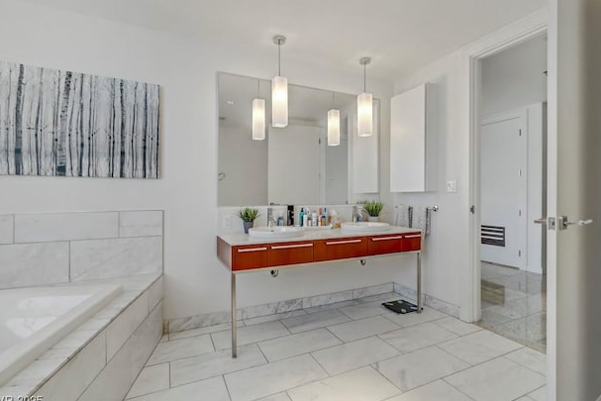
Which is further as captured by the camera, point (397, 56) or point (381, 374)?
point (397, 56)

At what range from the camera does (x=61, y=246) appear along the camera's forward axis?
2.06 metres

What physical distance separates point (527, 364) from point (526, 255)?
111 inches

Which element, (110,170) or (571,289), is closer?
(571,289)

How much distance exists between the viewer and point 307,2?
1.95 m

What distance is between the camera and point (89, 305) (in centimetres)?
150

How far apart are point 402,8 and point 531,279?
142 inches

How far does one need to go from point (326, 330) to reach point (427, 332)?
79 centimetres

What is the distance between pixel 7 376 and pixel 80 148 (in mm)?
1563

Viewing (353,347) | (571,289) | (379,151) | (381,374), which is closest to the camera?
(571,289)

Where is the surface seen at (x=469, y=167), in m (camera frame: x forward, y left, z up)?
(2.50, -1.41, 0.27)

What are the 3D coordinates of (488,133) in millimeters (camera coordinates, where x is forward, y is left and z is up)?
(4514, -2833, 1012)

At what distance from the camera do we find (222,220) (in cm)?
252

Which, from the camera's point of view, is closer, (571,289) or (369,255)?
(571,289)

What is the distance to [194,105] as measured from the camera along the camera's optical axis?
2.43 meters

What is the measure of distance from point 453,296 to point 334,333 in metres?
1.16

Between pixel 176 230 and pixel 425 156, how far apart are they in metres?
2.23

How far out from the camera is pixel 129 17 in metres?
2.14

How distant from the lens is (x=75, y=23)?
2.10m

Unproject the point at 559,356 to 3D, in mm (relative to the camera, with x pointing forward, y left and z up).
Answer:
(1212, -1055, -636)

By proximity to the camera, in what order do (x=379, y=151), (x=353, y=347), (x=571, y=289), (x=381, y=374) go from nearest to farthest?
(x=571, y=289) → (x=381, y=374) → (x=353, y=347) → (x=379, y=151)

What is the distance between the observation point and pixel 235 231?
2564 millimetres

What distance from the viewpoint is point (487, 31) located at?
90.2 inches
